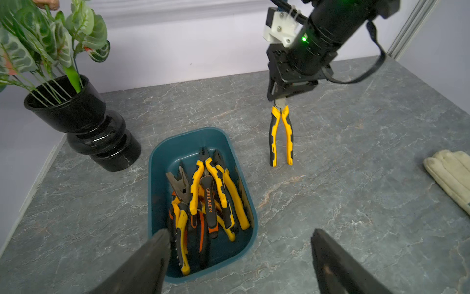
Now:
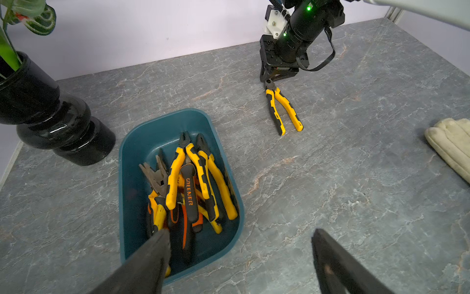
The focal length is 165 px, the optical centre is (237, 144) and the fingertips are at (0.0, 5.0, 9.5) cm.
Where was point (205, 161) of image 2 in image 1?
[221, 174]
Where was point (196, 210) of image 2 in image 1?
[215, 217]
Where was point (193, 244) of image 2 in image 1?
[208, 249]
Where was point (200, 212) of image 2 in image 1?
[217, 219]
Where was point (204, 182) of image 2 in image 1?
[223, 192]
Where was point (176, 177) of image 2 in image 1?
[197, 187]
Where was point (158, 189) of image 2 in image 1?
[181, 197]
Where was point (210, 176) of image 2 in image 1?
[225, 188]
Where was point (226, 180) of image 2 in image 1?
[239, 193]
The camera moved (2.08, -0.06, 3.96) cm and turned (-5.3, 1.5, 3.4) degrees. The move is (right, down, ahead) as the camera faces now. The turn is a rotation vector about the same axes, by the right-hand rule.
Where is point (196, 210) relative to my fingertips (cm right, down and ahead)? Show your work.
Same point in image 1: (215, 217)
Lens distortion: small
With the camera's turn undone = (215, 217) rotated by (5.3, -1.5, -3.4) degrees = (215, 201)
Disparity in x = 215 - 196 = 19 px
Pixels from centre = 215 - 237 = -22 px
Depth = (focal length · move right - pixels from centre · move ahead) / disparity = (165 · 2.08 - (-22) · 3.96) / 19 = (343.2 - (-87.12)) / 19 = 430.32 / 19 = 22.6 cm
Right of the camera ≈ -5.5 cm
Down from the camera ≈ 8.5 cm
Offset = (right, down, depth) - fingertips = (-5.5, 8.5, 22.6) - (0.0, 5.0, 9.5) = (-5.5, 3.5, 13.1) cm
Between the fingers? no
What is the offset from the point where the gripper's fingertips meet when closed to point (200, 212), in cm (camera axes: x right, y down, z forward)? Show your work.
Same point in image 1: (217, 219)
Lens distortion: small
With the camera's turn undone = (217, 219) rotated by (5.3, -1.5, -3.4) degrees = (217, 203)
Disparity in x = 217 - 200 = 17 px
Pixels from centre = 217 - 237 = -20 px
Depth = (focal length · move right - pixels from centre · move ahead) / disparity = (165 · 2.08 - (-20) · 3.96) / 17 = (343.2 - (-79.2)) / 17 = 422.4 / 17 = 24.8 cm
Right of the camera ≈ -5.5 cm
Down from the camera ≈ 9.5 cm
Offset = (right, down, depth) - fingertips = (-5.5, 9.5, 24.8) - (0.0, 5.0, 9.5) = (-5.5, 4.5, 15.3) cm
Between the fingers? no
